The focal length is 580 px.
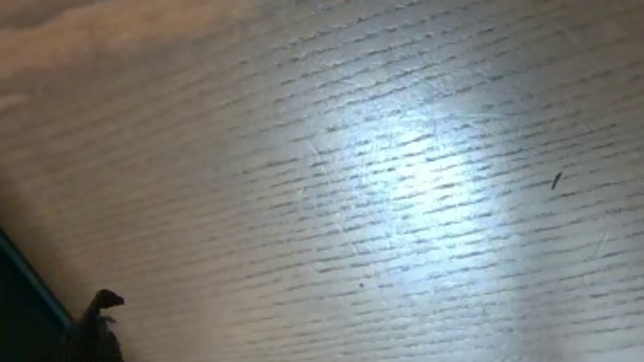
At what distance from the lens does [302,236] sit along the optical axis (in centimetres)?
20.4

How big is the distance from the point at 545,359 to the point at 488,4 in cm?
13.4

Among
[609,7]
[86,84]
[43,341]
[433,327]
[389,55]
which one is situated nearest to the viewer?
[609,7]

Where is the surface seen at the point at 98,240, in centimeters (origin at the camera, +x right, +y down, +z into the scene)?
(-8.3, 2.2, 23.0)

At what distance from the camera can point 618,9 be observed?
0.137m

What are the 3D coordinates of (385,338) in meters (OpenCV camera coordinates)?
(0.025, 0.060, 0.222)

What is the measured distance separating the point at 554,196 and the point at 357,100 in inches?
2.65

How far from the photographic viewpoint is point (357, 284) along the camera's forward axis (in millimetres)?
210

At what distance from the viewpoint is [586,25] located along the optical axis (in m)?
0.141

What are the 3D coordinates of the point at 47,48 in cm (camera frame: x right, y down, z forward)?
(-8.5, -4.2, 18.8)

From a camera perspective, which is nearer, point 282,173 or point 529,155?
point 529,155

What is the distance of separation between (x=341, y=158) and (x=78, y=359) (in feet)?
0.350

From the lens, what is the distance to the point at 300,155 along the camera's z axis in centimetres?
18.6

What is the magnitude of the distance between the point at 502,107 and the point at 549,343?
9.6 cm

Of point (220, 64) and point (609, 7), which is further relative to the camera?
point (220, 64)

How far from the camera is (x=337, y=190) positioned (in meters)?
0.190

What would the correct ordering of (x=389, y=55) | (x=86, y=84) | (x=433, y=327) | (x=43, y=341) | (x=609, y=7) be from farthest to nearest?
1. (x=43, y=341)
2. (x=433, y=327)
3. (x=86, y=84)
4. (x=389, y=55)
5. (x=609, y=7)

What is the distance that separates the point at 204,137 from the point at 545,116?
0.106 meters

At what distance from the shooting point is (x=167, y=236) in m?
0.220

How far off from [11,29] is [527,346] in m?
0.203

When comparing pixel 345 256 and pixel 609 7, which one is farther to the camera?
pixel 345 256

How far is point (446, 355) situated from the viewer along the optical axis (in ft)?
0.719

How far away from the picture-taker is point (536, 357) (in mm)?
209
